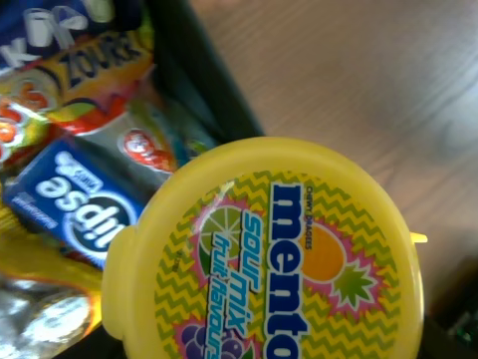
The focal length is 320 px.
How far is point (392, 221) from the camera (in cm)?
6.6
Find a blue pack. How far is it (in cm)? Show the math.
Location: (63, 193)
Edges: (51, 231), (99, 167)
Size in the image = sqrt((99 - 51)^2 + (231 - 167)^2) = 80 px
Physical size ≈ 3.6 cm
Distance from the camera = focal length * physical size / size in the image = 320 * 3.6 / 80 = 14.4 cm
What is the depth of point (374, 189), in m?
0.07
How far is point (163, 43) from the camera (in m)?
0.17
